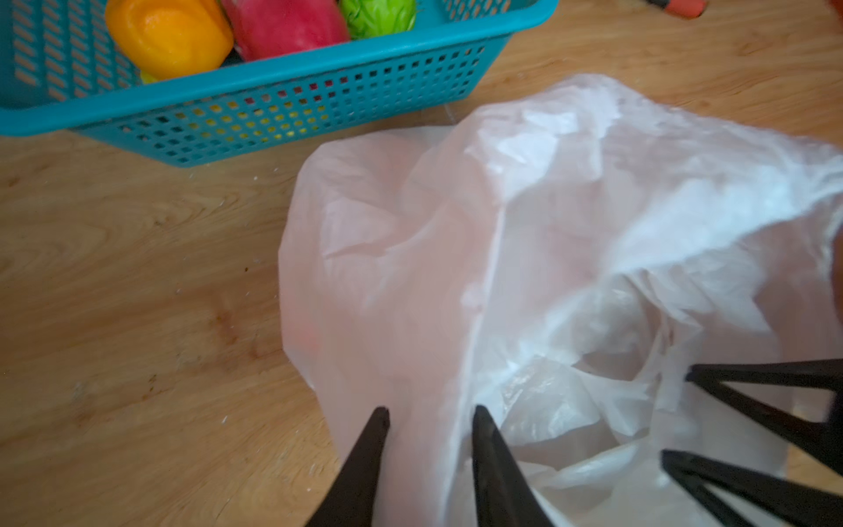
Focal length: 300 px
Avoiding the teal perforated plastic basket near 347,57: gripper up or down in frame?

down

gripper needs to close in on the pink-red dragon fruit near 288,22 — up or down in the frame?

up

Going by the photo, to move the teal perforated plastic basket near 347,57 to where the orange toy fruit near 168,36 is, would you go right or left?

left

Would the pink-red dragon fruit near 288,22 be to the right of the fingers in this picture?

no

